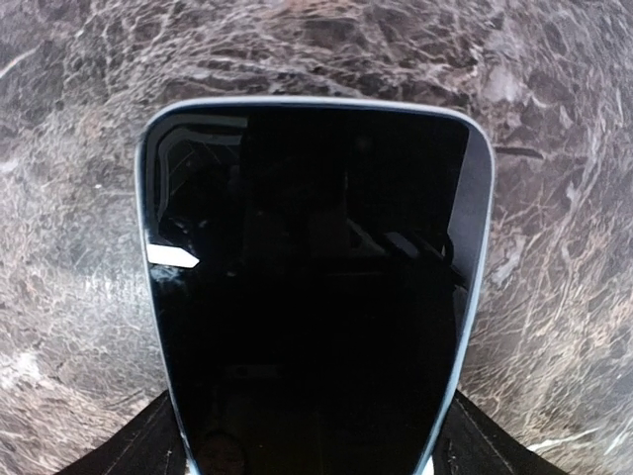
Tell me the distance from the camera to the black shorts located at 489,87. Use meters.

The camera can't see the black shorts from here.

